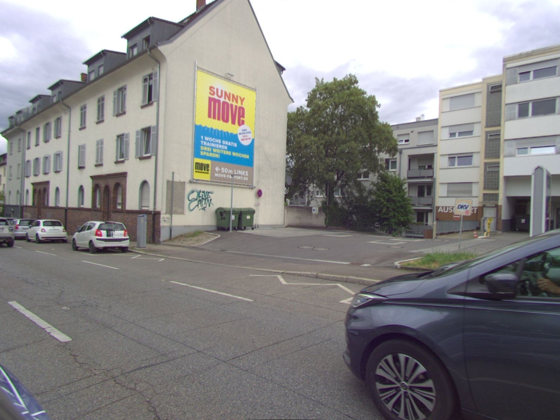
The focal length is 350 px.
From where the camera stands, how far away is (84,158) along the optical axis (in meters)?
27.8

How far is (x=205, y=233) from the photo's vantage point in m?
21.5

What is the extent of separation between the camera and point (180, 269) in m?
11.7

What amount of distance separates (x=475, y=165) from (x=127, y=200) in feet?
95.6

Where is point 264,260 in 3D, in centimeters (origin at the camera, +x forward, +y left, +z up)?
(1348, 59, -188)

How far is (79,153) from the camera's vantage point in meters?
28.1

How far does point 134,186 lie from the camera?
21.9 metres

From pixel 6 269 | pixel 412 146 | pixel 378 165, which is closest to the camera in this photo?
pixel 6 269

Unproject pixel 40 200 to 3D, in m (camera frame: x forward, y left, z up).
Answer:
(36.31, 24.52, 0.93)

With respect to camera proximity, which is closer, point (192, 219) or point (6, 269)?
point (6, 269)

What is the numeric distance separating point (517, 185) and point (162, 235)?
2606cm

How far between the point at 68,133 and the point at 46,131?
6910 millimetres

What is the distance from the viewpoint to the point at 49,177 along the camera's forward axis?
112ft

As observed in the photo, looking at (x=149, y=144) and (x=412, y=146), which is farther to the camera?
(x=412, y=146)

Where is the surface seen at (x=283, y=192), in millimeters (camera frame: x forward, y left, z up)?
(26969, -250, 1333)

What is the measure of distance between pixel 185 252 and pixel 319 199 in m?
28.3

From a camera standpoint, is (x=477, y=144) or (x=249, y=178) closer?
(x=249, y=178)

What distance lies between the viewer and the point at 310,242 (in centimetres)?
1791

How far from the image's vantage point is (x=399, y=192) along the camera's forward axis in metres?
31.0

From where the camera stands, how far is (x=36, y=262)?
12.6 meters

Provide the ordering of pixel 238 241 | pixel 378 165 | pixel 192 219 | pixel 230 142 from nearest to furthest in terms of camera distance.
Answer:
pixel 238 241 → pixel 192 219 → pixel 230 142 → pixel 378 165

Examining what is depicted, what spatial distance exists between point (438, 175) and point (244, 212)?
20.9 meters

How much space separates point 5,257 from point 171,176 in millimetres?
8377
